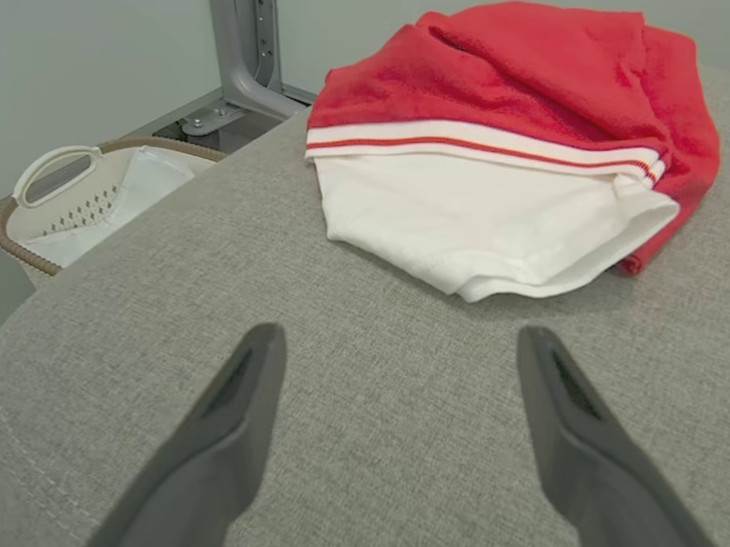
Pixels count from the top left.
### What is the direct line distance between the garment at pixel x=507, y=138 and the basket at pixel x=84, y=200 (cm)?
57.5

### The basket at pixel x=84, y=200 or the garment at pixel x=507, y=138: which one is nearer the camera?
garment

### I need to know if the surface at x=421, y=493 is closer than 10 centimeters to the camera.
No

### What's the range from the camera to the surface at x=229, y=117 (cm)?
99.9

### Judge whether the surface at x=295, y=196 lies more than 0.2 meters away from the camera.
Yes

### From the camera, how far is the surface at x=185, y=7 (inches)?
33.1

